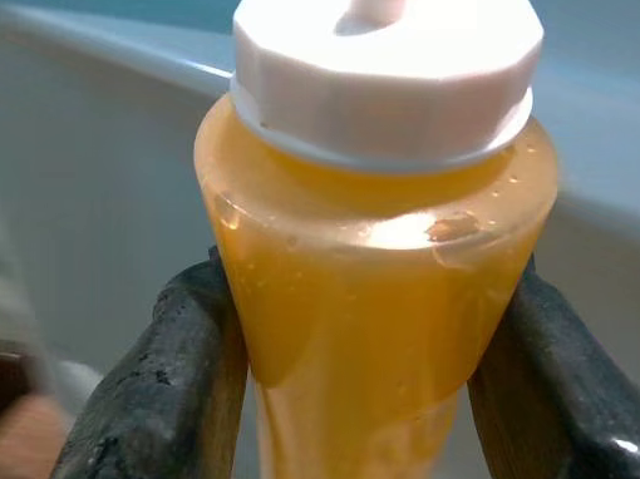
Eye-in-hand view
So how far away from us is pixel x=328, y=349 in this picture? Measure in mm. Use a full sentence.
From the lens, pixel x=328, y=349 is about 67 mm away.

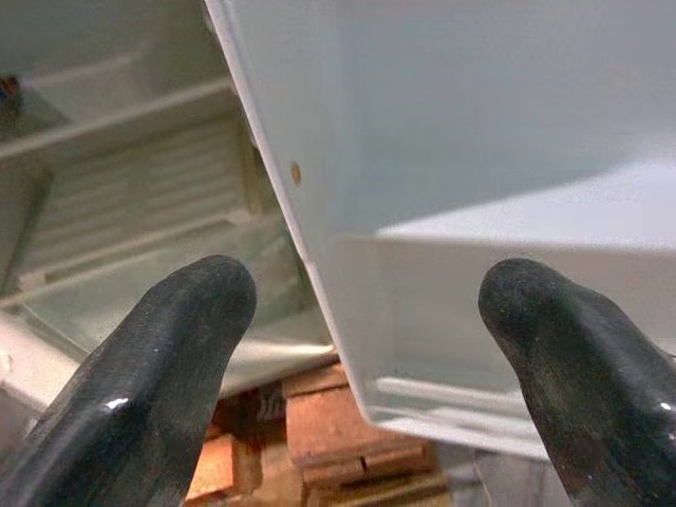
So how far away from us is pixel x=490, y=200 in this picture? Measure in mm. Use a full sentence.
From the lens, pixel x=490, y=200 is about 293 mm away.

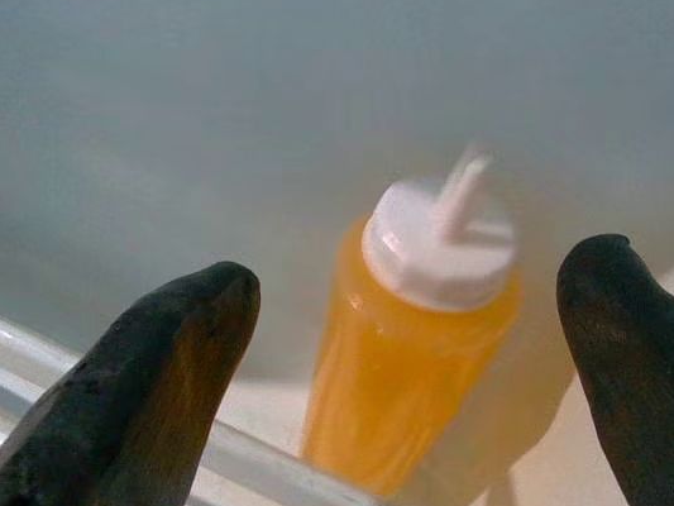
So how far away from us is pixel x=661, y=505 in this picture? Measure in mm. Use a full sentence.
From the lens, pixel x=661, y=505 is about 68 mm away.

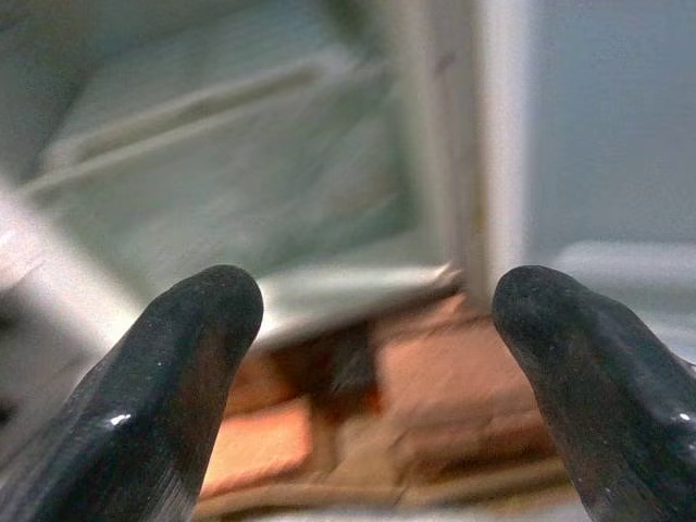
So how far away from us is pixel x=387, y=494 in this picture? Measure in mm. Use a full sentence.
From the lens, pixel x=387, y=494 is about 564 mm away.

